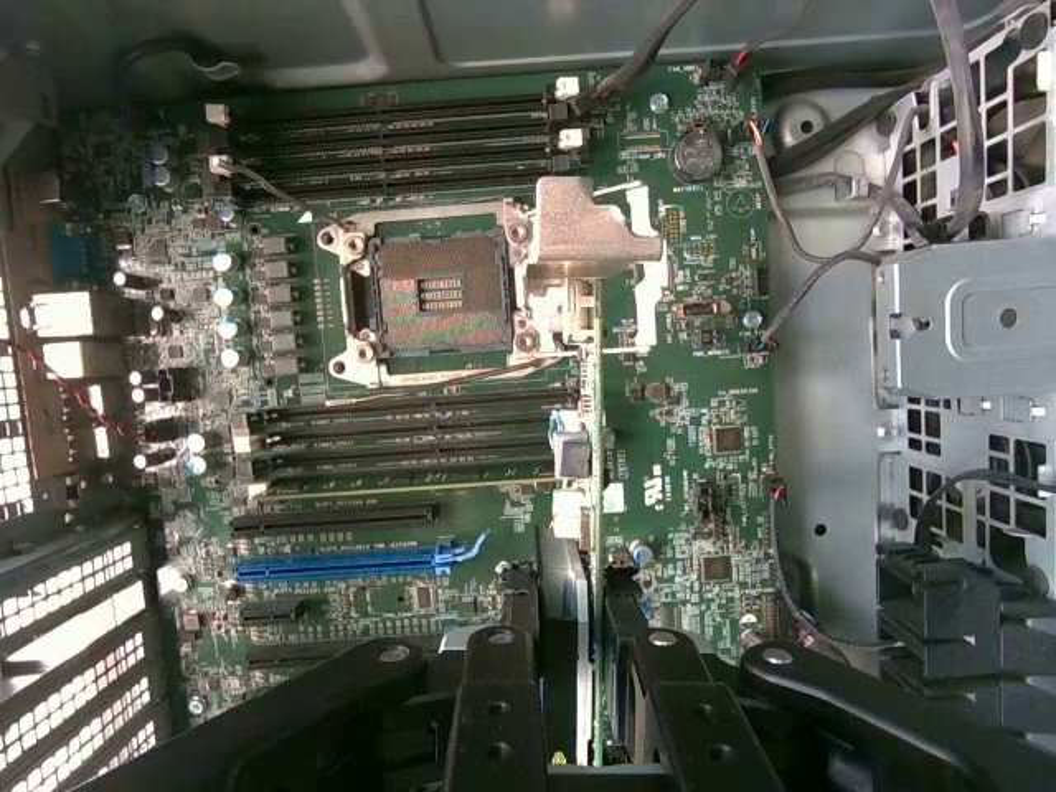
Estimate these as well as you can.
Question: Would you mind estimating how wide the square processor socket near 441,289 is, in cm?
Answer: 5.8 centimeters

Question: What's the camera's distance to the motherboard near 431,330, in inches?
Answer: 11.1 inches

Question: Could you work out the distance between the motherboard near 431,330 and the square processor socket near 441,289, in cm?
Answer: 1.8 centimeters

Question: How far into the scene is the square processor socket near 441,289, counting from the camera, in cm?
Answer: 28.1 centimeters

